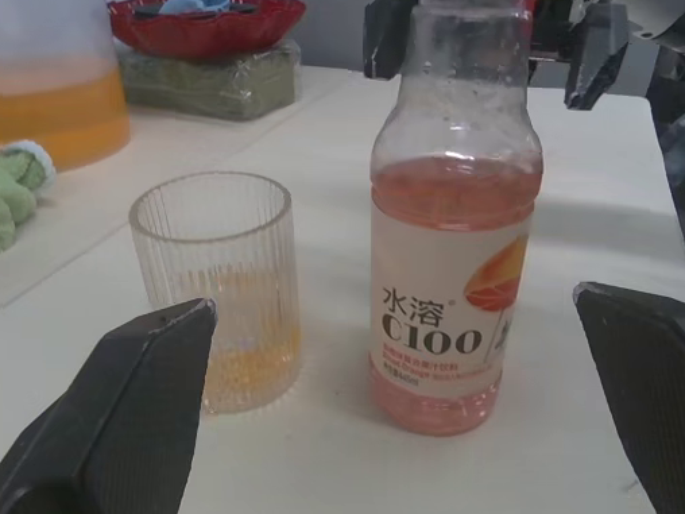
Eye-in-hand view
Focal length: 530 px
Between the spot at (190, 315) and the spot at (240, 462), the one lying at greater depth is the spot at (240, 462).
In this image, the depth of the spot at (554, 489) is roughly 21 centimeters.
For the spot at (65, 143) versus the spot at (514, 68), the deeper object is the spot at (65, 143).
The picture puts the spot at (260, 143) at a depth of 55 centimeters.
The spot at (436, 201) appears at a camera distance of 19 centimeters.
